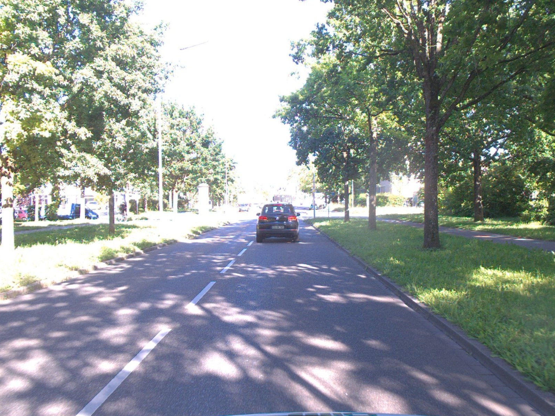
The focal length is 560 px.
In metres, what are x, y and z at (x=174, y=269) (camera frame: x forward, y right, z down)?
(14.01, -2.54, 1.44)

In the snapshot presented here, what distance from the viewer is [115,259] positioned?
656 inches

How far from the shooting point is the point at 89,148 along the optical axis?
20.1 m

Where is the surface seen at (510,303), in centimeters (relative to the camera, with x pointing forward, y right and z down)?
(777, 328, 129)

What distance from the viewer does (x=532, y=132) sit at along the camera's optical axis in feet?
97.7

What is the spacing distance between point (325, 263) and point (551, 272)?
18.4 feet

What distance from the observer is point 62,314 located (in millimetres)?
8387

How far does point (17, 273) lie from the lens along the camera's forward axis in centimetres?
1190

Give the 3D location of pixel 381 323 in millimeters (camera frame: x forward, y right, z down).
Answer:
(7320, 1368, 1445)

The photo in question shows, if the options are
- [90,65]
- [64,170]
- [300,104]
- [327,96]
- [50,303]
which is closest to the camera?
[50,303]

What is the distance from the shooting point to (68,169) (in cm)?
2061

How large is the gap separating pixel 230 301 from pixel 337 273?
437 cm

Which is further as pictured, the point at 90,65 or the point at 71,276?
the point at 90,65

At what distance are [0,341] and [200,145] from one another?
43.2 meters

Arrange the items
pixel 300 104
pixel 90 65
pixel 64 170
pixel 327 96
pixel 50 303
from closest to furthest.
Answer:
pixel 50 303
pixel 90 65
pixel 64 170
pixel 327 96
pixel 300 104

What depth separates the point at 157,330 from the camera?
6908mm

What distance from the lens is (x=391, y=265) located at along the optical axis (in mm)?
12598

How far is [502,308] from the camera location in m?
7.25

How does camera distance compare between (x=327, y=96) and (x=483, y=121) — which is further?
(x=483, y=121)

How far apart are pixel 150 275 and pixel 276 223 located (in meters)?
10.5

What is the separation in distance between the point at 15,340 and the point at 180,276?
5.78 meters

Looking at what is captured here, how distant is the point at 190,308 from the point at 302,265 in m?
6.36

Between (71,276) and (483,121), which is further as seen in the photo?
(483,121)
